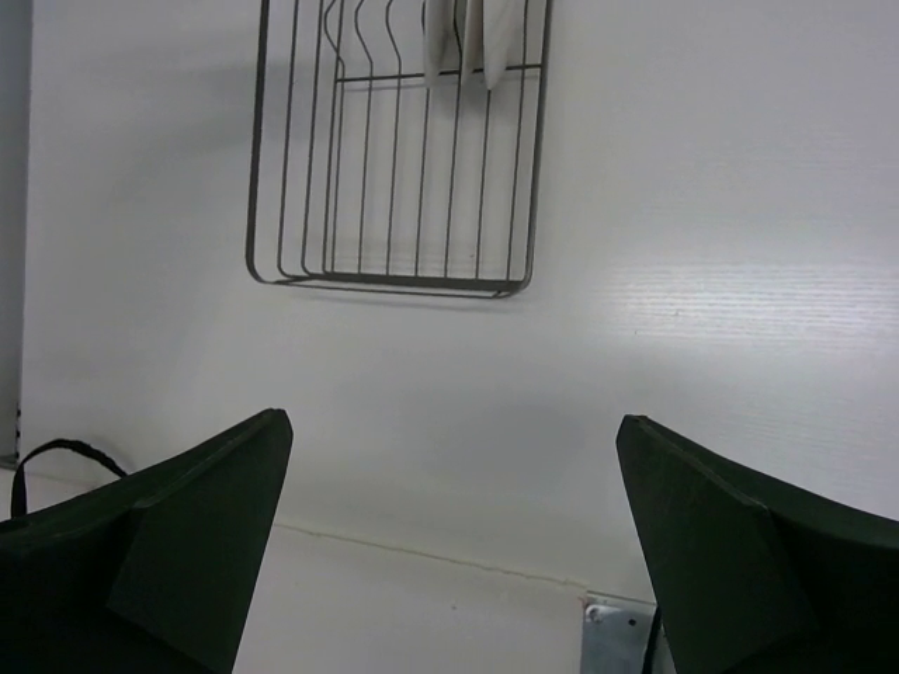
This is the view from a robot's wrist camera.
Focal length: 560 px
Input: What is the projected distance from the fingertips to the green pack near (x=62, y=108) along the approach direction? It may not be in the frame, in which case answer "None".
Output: None
